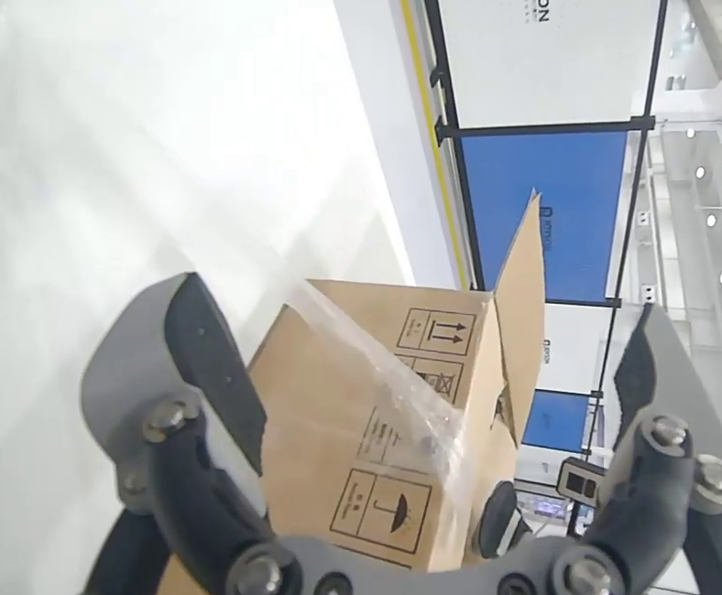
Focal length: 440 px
Q1. What is the distance between the camera and pixel (664, 400)?
A1. 8.3 cm

Q2. How far off is pixel (432, 213) from whoever took this picture?
A2. 259.1 cm

Q3. quick q: pixel (389, 317) under 48 cm from the cam? Write 1 for yes and 0 for no.
A3. 1

Q4. When you look at this picture and think about how far things are from the camera, which would you say is nearer, pixel (467, 102) or pixel (156, 371)?
A4. pixel (156, 371)

Q5. distance from camera to pixel (527, 381)?
A5. 47.4 cm

